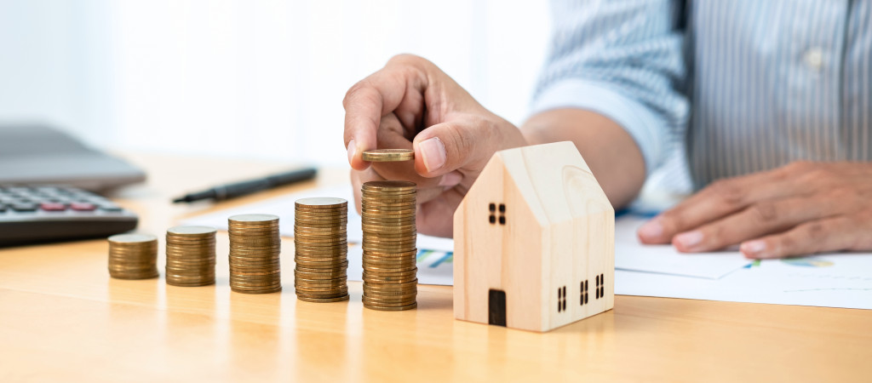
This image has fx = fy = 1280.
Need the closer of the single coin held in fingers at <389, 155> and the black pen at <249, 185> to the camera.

the single coin held in fingers

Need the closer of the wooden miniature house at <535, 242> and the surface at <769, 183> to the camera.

the wooden miniature house at <535, 242>

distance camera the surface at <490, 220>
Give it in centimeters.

53.7 centimeters

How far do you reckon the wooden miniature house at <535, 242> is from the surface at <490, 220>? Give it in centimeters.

2.2 centimeters

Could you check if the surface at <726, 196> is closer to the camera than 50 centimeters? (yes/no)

no

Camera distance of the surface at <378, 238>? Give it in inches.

21.9 inches

